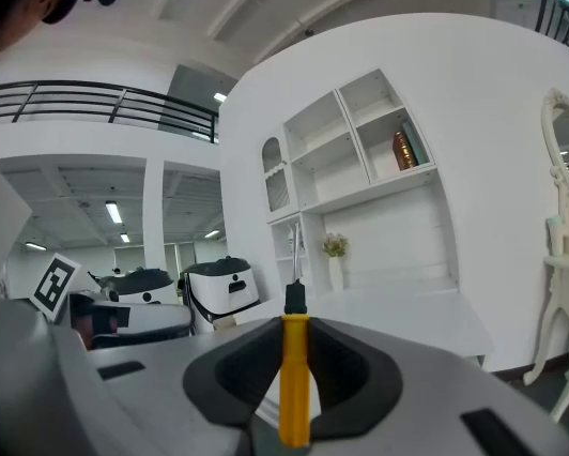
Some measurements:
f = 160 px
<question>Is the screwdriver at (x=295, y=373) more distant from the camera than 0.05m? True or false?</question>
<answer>True.</answer>
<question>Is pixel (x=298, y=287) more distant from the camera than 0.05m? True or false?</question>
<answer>True.</answer>
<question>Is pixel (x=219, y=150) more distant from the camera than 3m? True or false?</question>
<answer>False.</answer>
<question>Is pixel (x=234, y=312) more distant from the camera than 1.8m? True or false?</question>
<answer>False.</answer>
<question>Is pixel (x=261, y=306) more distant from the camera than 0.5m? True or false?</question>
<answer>True.</answer>
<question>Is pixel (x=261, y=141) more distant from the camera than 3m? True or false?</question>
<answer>False.</answer>
